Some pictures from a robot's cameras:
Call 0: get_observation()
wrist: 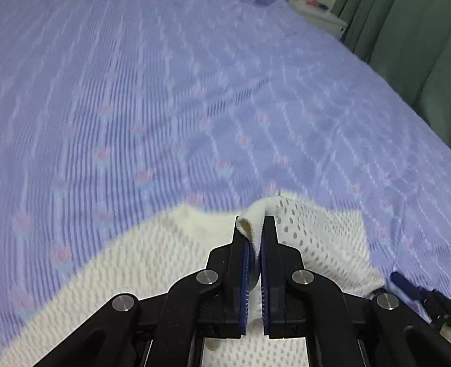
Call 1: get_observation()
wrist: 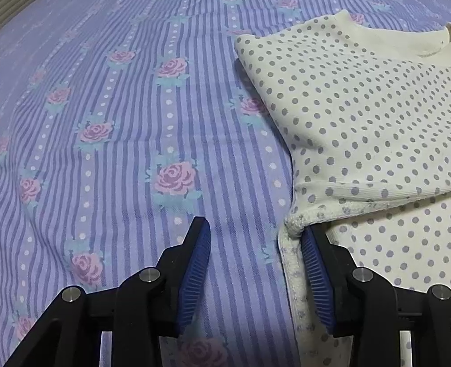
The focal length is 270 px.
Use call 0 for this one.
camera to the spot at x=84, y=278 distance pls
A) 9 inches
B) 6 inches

A) 9 inches

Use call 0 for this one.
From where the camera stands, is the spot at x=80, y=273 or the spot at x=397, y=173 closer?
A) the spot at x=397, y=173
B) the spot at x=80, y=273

B) the spot at x=80, y=273

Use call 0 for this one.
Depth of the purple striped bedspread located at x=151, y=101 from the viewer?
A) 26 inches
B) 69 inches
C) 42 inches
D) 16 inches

D) 16 inches

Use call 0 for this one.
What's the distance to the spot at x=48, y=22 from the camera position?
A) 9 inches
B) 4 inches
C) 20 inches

C) 20 inches

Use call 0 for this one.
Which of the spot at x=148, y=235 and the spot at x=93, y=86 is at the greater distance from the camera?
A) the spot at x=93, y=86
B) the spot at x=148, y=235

A) the spot at x=93, y=86

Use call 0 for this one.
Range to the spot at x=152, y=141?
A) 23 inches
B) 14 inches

B) 14 inches

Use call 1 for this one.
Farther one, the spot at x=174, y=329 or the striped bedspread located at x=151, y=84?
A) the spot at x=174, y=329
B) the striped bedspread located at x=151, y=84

B) the striped bedspread located at x=151, y=84

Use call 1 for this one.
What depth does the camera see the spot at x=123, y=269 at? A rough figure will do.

5 inches

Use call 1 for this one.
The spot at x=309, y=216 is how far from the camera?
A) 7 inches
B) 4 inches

B) 4 inches

